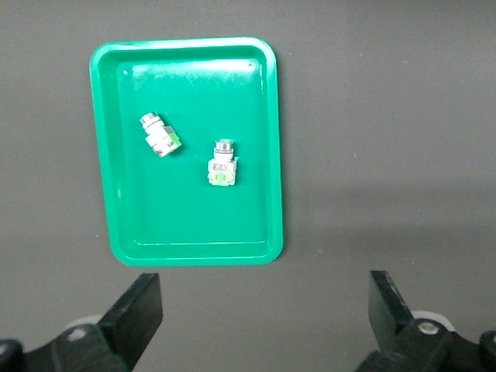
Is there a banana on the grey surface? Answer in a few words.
No, there isn't.
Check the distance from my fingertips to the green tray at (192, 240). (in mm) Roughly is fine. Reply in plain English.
Roughly 431 millimetres.
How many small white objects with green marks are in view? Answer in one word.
Two
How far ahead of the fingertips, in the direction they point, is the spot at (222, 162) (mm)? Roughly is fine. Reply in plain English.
Estimated 359 millimetres.
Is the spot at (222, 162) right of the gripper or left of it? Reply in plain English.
Left!
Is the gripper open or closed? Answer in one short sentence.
The gripper is open.
